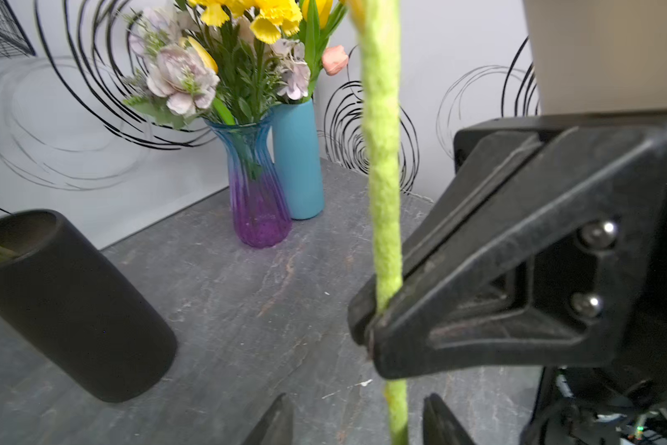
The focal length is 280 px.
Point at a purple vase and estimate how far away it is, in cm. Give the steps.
Position in the image: (260, 215)
Edges: (239, 125), (264, 246)
Apparent size = √((264 - 239)² + (246 - 125)²) = 124 px
Physical size ≈ 20.7 cm
Depth = focal length · physical size / apparent size = 280 · 20.7 / 124 = 46.7 cm
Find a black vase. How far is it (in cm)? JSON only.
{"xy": [59, 292], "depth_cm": 23.9}
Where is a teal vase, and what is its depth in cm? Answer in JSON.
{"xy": [297, 157], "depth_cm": 50.4}
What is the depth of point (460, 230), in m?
0.075
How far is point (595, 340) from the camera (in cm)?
8.0
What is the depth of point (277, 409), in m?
0.083
